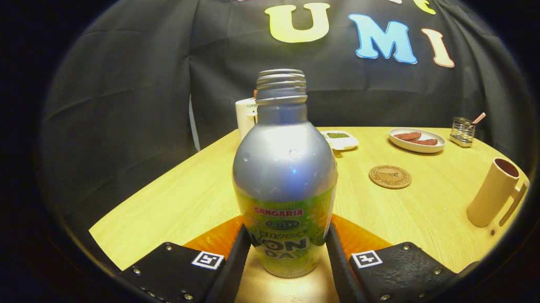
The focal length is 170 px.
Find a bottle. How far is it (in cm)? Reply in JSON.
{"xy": [285, 163], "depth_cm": 7.9}
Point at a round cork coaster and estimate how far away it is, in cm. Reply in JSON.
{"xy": [389, 176], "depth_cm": 30.5}
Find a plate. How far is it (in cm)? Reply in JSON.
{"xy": [405, 144], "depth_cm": 41.1}
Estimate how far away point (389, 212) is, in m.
0.21
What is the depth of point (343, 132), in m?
0.57
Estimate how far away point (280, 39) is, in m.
0.61
